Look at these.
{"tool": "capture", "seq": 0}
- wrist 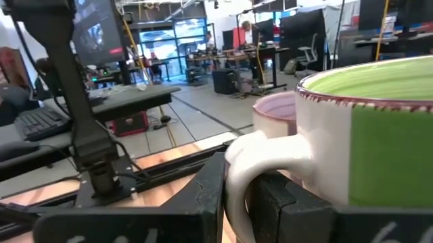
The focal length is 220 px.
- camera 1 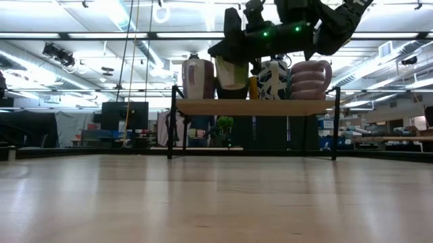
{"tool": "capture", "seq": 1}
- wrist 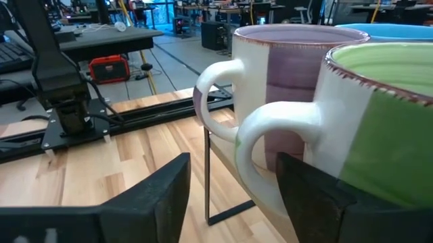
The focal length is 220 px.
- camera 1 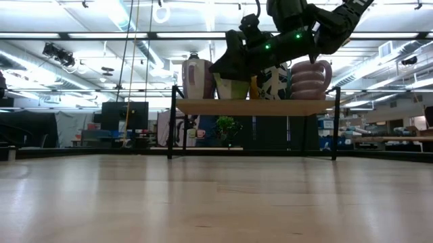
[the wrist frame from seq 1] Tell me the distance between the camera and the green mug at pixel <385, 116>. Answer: Around 5.9 cm.
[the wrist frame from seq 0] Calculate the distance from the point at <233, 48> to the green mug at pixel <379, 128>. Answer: It's about 568.7 cm.
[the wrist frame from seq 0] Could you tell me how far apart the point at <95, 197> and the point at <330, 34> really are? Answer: Roughly 591.3 cm in a straight line.
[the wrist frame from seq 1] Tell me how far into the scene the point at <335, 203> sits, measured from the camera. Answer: Estimated at 6.1 cm.
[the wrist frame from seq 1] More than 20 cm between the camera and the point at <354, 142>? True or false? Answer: false
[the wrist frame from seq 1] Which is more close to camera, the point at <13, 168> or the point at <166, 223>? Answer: Closer: the point at <166, 223>
